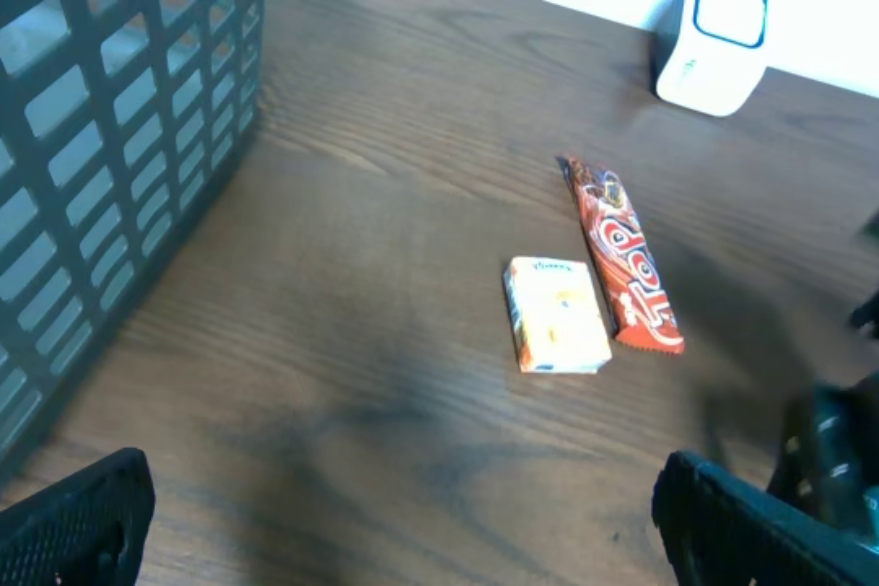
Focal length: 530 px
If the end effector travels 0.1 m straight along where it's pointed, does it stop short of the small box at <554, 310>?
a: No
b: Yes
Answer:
b
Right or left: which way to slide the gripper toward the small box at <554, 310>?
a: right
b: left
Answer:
a
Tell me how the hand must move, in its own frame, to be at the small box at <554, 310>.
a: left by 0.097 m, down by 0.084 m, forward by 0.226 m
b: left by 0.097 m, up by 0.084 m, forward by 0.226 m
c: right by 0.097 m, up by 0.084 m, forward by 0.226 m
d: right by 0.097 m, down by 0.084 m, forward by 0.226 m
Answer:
d
